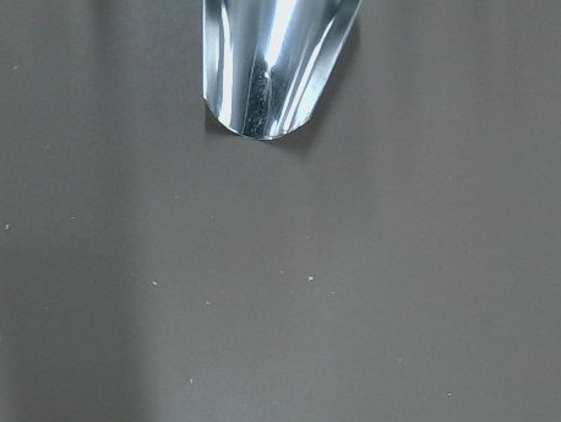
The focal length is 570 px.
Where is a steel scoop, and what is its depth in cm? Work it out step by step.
Pixel: (272, 48)
Endpoints: (203, 68), (332, 68)
Size in the image = 332 - 203 = 129 px
Real size ~ 7.9 cm
Depth = focal length * real size / size in the image = 570 * 7.9 / 129 = 34.9 cm
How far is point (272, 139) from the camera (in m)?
0.365
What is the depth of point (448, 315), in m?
0.377
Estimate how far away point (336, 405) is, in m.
0.379
